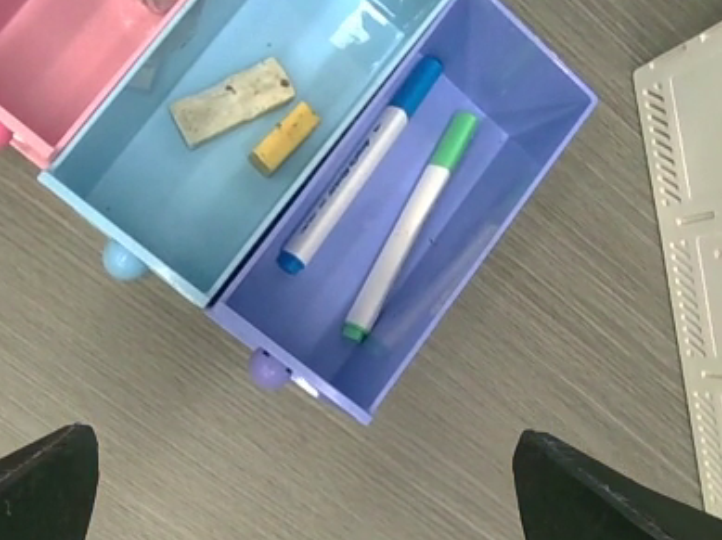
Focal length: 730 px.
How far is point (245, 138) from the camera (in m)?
0.338
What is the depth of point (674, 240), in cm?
37.5
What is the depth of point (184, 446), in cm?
34.2
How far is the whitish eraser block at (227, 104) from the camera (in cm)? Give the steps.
Real size: about 5.4 cm
Endpoints: (178, 128), (287, 76)
Apparent size = sqrt((287 - 178)^2 + (128 - 76)^2) = 121 px
Distance from the camera = focal length * real size / apparent size = 730 * 5.4 / 121 = 32.6 cm
